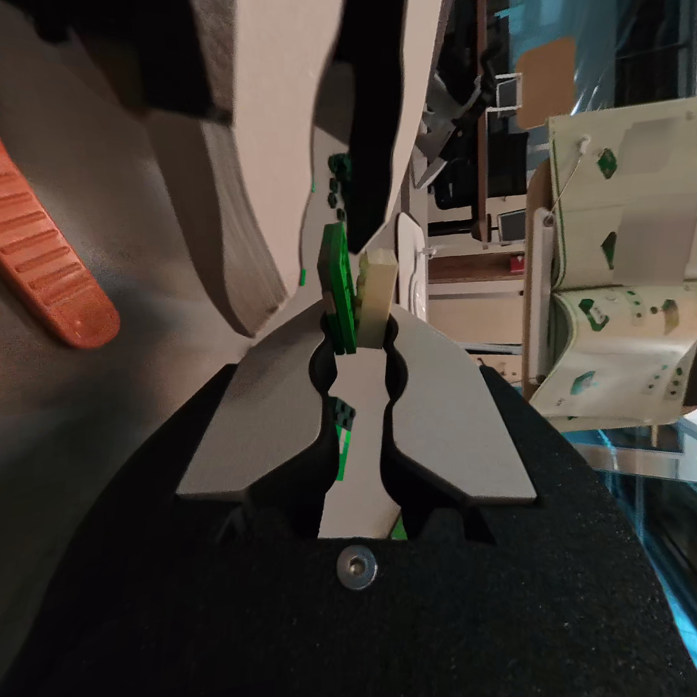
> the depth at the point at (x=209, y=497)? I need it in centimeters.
Looks like 6.5 cm.
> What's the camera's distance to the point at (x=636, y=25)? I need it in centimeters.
291.9 cm or so.
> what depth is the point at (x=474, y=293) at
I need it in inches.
It's 142.9 in away.
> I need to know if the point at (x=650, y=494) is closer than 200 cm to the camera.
No
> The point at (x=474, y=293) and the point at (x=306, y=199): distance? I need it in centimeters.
Looks like 386.7 cm.
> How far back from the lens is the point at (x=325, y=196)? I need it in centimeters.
Roughly 23.3 cm.
